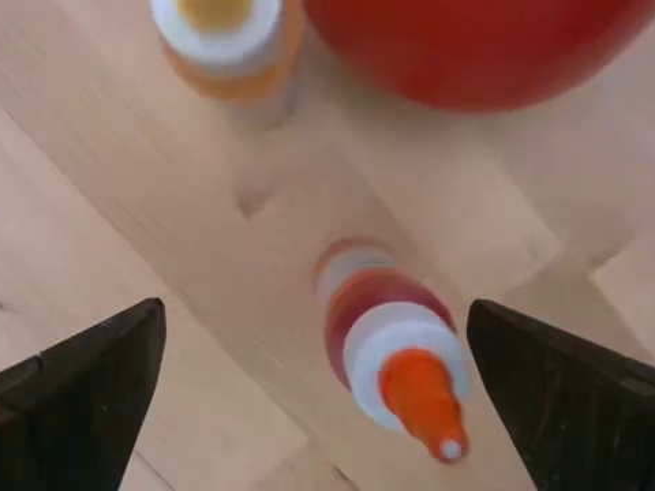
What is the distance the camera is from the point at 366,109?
0.182m

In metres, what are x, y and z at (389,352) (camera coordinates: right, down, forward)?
(0.013, 0.023, 0.098)

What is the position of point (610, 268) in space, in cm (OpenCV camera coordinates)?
(12.0, 1.0, 19.9)

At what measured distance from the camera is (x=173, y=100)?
176mm

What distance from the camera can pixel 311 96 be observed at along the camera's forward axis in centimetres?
18.0

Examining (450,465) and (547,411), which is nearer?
(547,411)

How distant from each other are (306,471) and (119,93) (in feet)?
0.616

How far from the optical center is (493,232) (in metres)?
0.194

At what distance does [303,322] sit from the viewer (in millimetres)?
195

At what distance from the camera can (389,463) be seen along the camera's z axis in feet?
0.682

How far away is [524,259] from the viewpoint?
19.6 cm

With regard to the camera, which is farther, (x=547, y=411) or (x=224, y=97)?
(x=224, y=97)

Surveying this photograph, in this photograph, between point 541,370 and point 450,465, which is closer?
point 541,370

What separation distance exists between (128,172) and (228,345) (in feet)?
0.284

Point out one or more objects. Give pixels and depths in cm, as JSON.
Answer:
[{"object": "orange-red bottle", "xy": [396, 347], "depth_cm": 9.8}, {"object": "red shade", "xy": [478, 48], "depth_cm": 11.8}]

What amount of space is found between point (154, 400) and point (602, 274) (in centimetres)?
20.5

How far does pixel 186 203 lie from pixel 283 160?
4.5cm

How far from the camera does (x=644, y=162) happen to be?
7.61 inches
